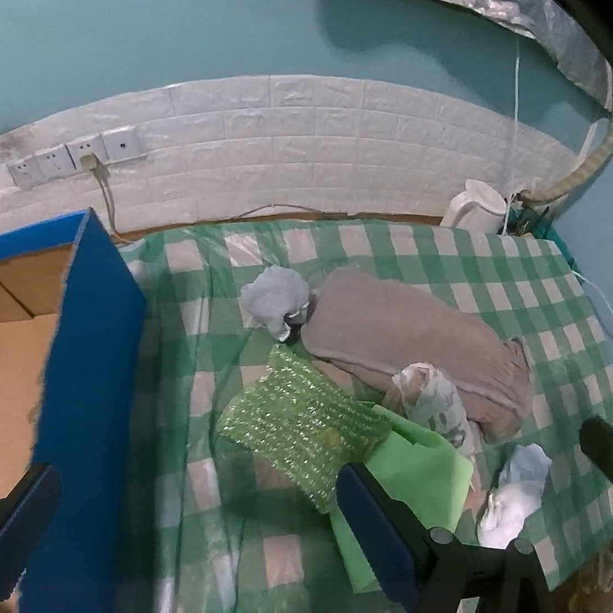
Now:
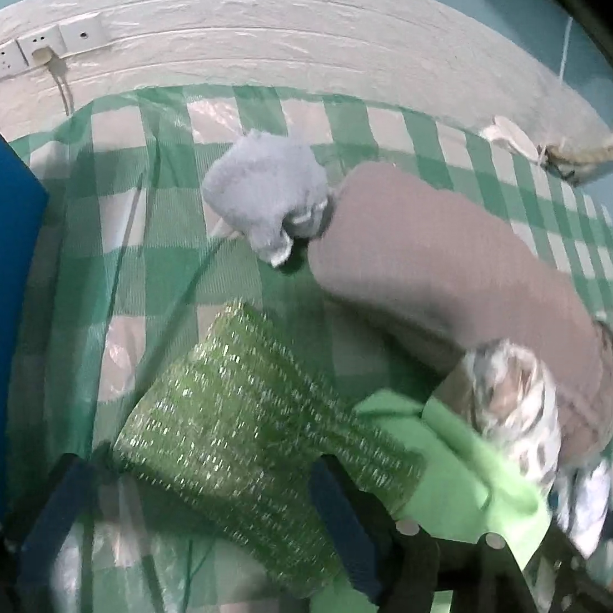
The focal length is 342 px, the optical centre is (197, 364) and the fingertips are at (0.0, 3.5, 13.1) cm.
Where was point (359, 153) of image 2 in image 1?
[334, 262]
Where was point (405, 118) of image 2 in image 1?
[366, 229]
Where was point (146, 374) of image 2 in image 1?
[214, 402]
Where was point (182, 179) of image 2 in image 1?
[227, 292]
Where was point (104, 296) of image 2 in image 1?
[190, 361]
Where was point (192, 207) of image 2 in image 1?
[234, 309]
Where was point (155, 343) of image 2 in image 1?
[218, 386]
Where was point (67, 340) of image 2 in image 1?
[170, 385]
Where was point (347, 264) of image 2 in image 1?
[322, 337]
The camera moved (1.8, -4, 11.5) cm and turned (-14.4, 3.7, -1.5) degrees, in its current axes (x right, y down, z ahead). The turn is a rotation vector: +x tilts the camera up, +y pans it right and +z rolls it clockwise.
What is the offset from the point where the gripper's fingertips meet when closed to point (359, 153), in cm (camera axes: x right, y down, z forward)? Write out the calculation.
In image 1: (334, 262)
Lens distortion: too large to triangulate
Depth by eye ≈ 16.3 cm
Right of the camera ≈ 10.0 cm
Down from the camera ≈ -13.0 cm
Offset = (right, down, depth) - fingertips = (10.0, -13.0, 16.3) - (0.0, 3.5, 13.1) = (10.0, -16.5, 3.2) cm
Between the fingers? no
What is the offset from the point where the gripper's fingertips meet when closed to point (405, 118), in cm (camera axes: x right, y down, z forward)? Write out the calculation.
In image 1: (366, 229)
Lens distortion: too large to triangulate
Depth by eye ≈ 15.6 cm
Right of the camera ≈ 14.4 cm
Down from the camera ≈ -17.0 cm
Offset = (right, down, depth) - fingertips = (14.4, -17.0, 15.6) - (0.0, 3.5, 13.1) = (14.4, -20.5, 2.5) cm
Between the fingers? no
